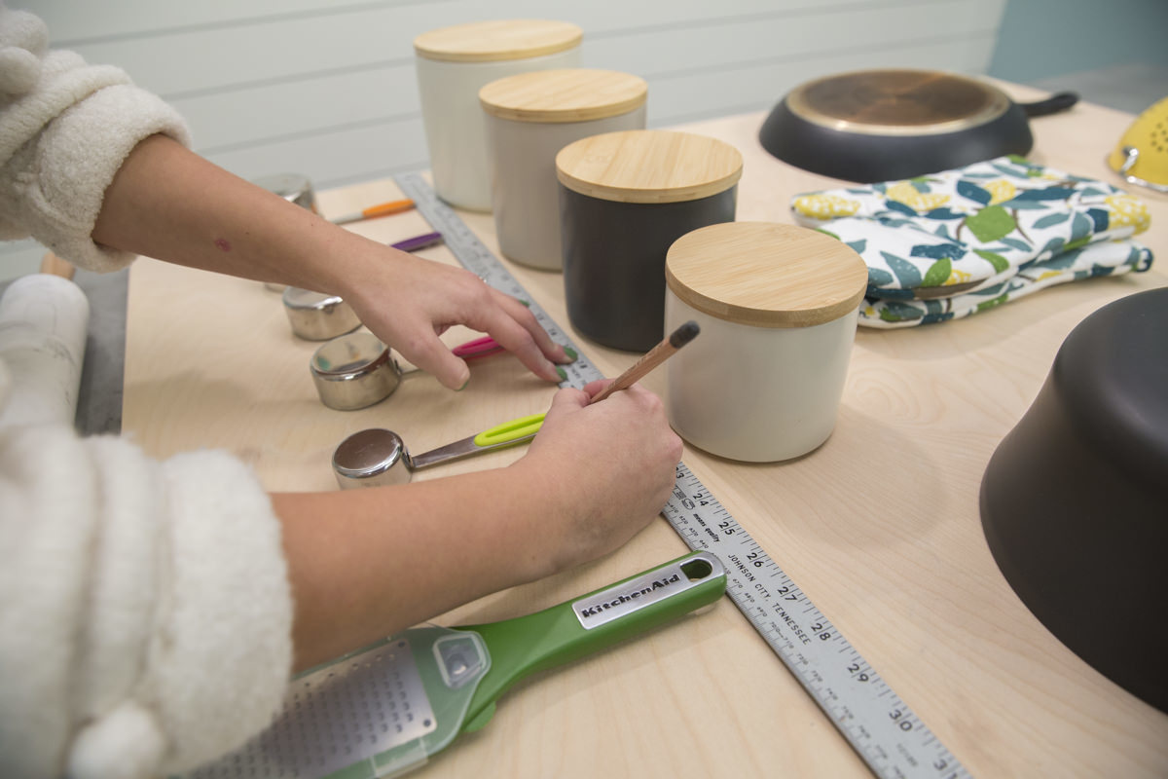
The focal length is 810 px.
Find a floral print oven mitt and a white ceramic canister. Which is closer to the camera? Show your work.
Floral print oven mitt: at (976, 238), depth ≈ 55.7 cm
White ceramic canister: at (760, 337), depth ≈ 39.6 cm
Depths: 39.6 < 55.7
Closer: white ceramic canister
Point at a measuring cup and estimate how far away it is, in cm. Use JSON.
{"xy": [401, 464], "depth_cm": 43.4}
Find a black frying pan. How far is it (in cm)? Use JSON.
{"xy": [898, 124], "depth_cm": 70.8}
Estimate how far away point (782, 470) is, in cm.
44.1
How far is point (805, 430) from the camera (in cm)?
43.3
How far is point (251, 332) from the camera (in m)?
0.584
